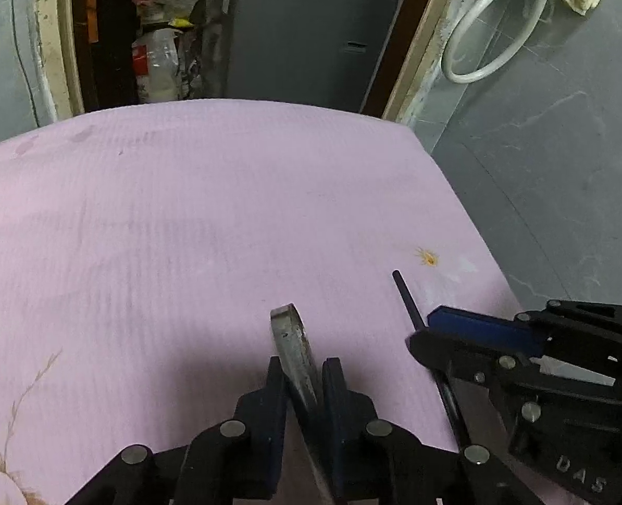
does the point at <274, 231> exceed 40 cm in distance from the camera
nope
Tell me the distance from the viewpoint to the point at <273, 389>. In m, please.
Its depth is about 0.096 m.
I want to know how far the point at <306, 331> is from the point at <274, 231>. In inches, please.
The distance is about 2.1 in.
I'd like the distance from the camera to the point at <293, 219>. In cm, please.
Approximately 16.7 cm.
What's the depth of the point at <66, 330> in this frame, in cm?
That's 10.3 cm.
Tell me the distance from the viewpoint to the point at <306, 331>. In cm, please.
It's about 13.2 cm away.
